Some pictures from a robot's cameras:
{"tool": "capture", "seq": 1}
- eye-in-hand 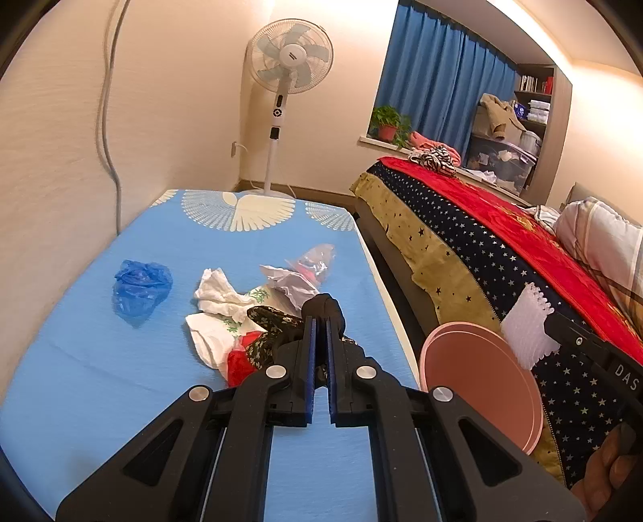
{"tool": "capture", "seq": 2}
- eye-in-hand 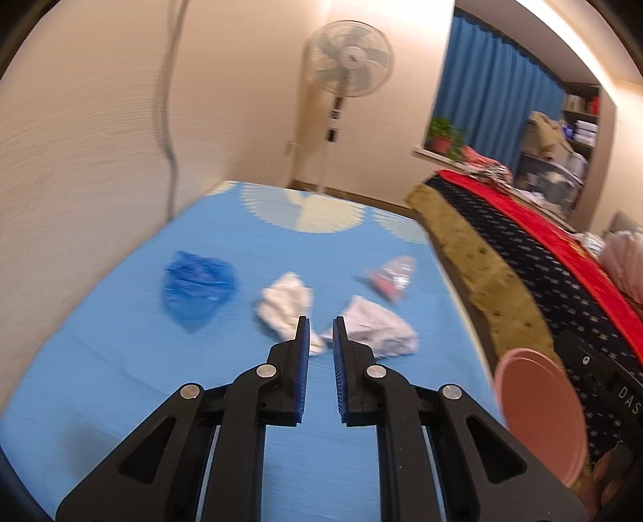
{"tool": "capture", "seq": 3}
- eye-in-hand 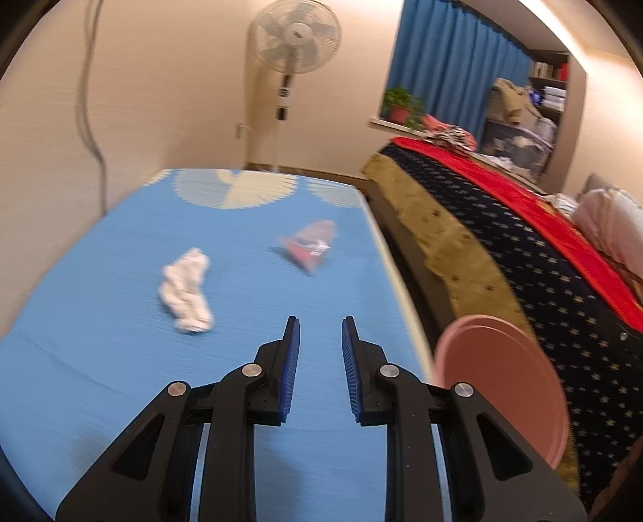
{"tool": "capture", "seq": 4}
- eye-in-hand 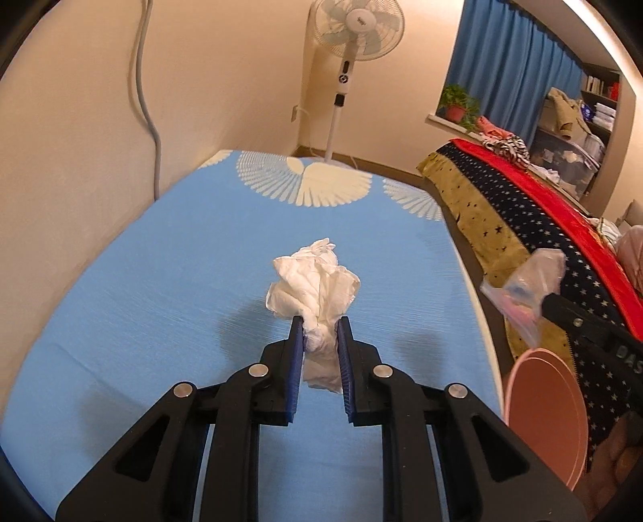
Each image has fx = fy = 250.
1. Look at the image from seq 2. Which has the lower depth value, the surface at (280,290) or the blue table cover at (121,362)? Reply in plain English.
Should be the blue table cover at (121,362).
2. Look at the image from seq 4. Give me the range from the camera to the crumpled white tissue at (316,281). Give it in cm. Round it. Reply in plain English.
The crumpled white tissue at (316,281) sits about 13 centimeters away.
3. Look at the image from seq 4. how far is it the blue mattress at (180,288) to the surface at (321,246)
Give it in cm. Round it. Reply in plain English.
roughly 15 centimeters
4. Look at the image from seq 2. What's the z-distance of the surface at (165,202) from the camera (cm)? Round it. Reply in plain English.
That's 33 centimeters.
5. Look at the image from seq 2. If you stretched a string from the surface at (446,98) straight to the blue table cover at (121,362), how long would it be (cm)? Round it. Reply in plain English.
I get 250 centimeters.
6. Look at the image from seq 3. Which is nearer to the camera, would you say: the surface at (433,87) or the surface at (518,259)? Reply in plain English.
The surface at (518,259) is nearer.
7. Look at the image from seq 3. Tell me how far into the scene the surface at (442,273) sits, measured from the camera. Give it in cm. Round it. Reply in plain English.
Roughly 53 centimeters from the viewpoint.
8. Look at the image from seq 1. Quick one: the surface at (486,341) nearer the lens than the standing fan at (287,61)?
Yes
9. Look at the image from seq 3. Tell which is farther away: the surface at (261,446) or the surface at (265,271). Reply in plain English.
The surface at (265,271) is the farther one.
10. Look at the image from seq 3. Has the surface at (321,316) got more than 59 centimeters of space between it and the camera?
No
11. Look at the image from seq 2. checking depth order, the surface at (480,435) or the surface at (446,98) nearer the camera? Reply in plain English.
The surface at (480,435), I think.
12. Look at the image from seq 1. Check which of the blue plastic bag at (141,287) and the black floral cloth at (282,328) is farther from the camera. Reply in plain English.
The blue plastic bag lies farther out.
